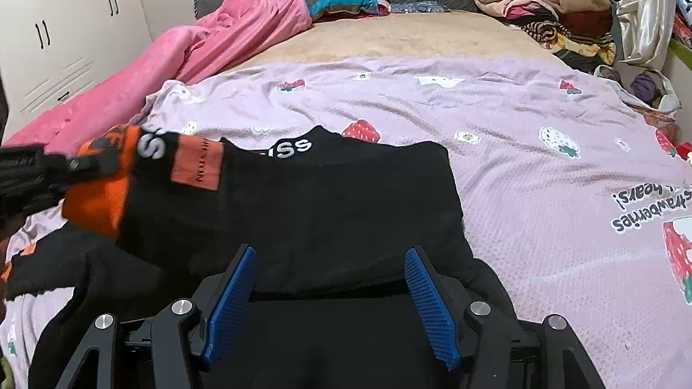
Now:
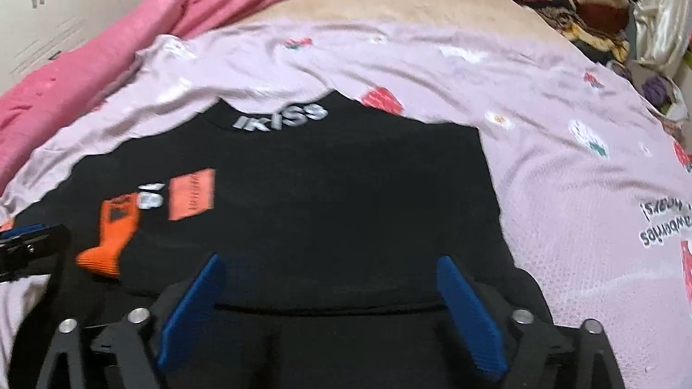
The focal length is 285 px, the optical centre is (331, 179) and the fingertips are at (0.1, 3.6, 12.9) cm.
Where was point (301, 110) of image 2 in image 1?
[291, 144]
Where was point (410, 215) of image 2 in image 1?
[382, 220]
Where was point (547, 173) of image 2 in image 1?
[511, 178]
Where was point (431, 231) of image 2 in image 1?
[400, 232]
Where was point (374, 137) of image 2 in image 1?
[355, 160]
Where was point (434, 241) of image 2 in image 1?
[405, 242]
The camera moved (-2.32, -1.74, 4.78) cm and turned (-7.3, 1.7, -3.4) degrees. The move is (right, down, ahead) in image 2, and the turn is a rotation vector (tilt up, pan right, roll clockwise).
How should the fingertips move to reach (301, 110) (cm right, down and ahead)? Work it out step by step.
Match in image 1: (291, 144)
Lens distortion: small
With the camera's turn undone = (291, 144) rotated by (7.3, -1.7, 3.4) degrees = (285, 103)
Shift in x = 285 - 301 = -16 px
Pixels from centre = 285 - 331 = -46 px
Depth = (focal length * move right - pixels from centre * move ahead) / shift = (285 * (-2.32) - (-46) * 4.78) / (-16) = (-661.2 - (-219.88)) / (-16) = -441.32 / (-16) = 27.6 cm
Right of the camera = (x - centre x) * depth / focal length = (301 - 331) * 27.6 / 285 = -2.9 cm
Down from the camera = (y - centre y) * depth / focal length = (110 - 179) * 27.6 / 285 = -6.7 cm
Offset = (right, down, depth) - fingertips = (-2.9, -6.7, 27.6) - (0.1, 3.6, 12.9) = (-3.0, -10.3, 14.7) cm
Between the fingers? no
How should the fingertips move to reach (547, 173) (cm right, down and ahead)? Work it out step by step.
Match in image 1: (511, 178)
Lens distortion: too large to triangulate
Estimated depth: about 21.4 cm
Right of the camera: about 20.7 cm
Down from the camera: about -0.5 cm
Offset = (right, down, depth) - fingertips = (20.7, -0.5, 21.4) - (0.1, 3.6, 12.9) = (20.6, -4.1, 8.5) cm
Between the fingers? no
